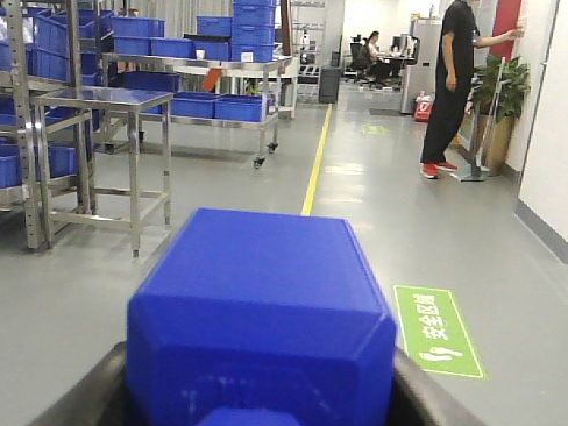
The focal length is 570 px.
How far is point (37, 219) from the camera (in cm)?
289.1
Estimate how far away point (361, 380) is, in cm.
8.7
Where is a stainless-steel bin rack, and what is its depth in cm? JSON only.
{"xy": [22, 119], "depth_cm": 265.9}
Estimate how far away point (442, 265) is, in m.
3.03
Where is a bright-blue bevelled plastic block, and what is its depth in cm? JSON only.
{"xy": [256, 312], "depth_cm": 9.4}
